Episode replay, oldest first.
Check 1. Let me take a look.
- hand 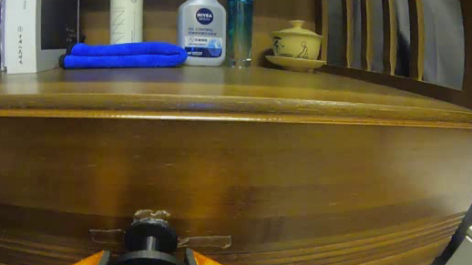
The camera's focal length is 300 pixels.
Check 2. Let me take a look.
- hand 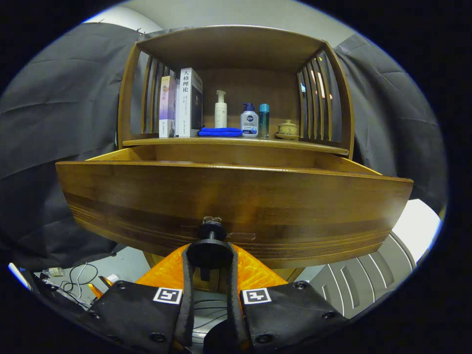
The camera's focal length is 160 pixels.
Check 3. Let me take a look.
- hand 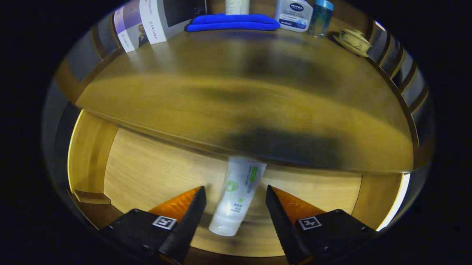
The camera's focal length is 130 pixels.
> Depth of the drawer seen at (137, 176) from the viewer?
161 mm.
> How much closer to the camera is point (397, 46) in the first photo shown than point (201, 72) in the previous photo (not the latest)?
238 mm.
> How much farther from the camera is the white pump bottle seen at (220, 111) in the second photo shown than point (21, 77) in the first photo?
319 mm.
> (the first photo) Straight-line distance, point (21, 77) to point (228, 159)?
188 mm.
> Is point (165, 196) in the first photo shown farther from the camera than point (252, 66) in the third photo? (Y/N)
Y.
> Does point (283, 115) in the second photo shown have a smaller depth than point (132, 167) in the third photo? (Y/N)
N.
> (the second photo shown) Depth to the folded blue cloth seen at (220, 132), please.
481 mm.
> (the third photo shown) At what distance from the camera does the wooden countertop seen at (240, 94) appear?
85 mm.
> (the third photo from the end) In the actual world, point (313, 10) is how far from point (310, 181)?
444 mm.
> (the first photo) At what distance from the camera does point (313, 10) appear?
489 mm.
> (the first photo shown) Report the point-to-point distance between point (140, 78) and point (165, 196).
105 mm.
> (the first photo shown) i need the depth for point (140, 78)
202 mm.
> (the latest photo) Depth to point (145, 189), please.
153 mm.
